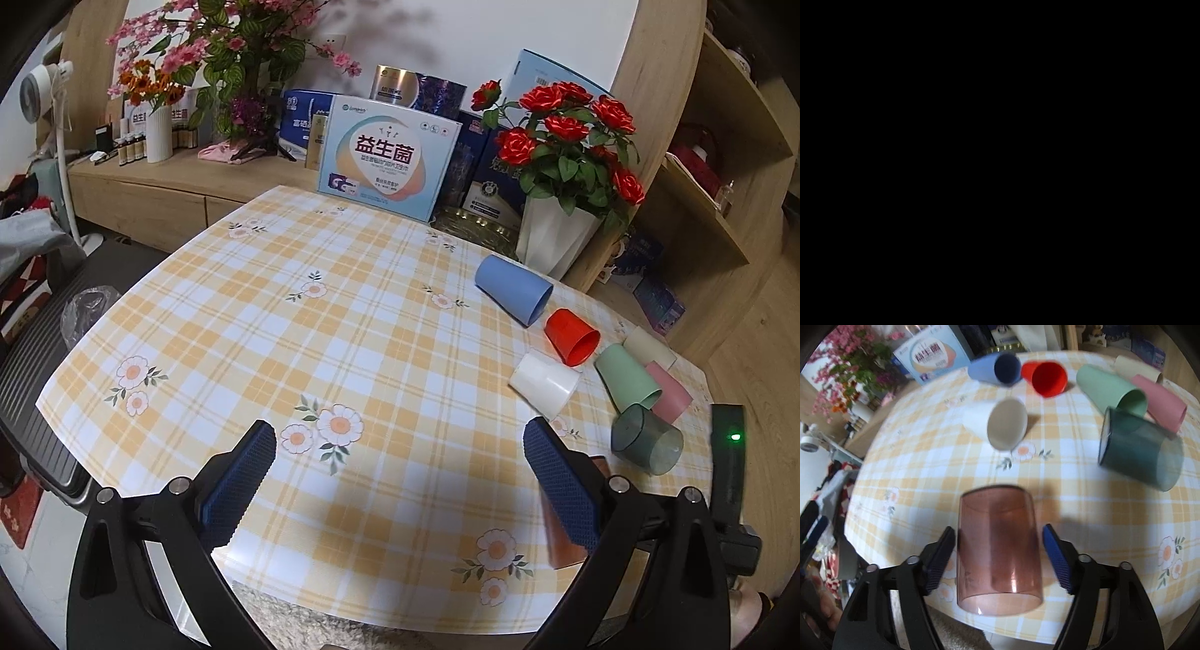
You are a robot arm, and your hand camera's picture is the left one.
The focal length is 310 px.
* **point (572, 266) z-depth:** 608mm
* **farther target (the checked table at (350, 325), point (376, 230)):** point (376, 230)
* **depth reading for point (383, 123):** 523mm
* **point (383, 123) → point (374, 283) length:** 380mm
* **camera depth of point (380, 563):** 176mm
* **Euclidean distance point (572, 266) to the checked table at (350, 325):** 544mm
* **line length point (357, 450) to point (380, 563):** 96mm
